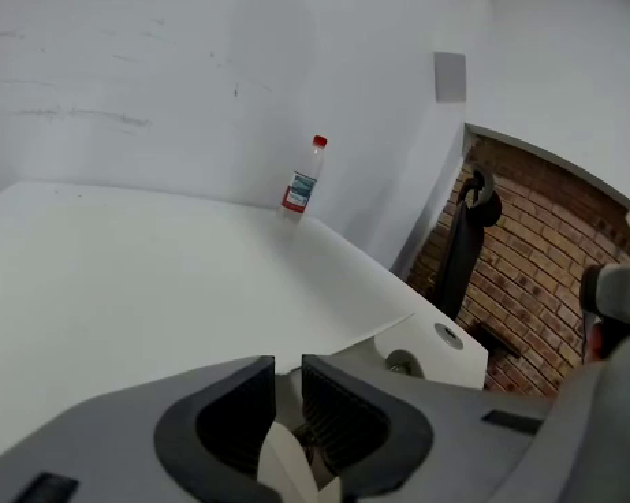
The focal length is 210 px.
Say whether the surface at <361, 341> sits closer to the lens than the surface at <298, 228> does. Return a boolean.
true
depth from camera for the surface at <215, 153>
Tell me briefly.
About 0.423 m from the camera.
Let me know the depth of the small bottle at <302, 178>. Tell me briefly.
0.494 m or so.
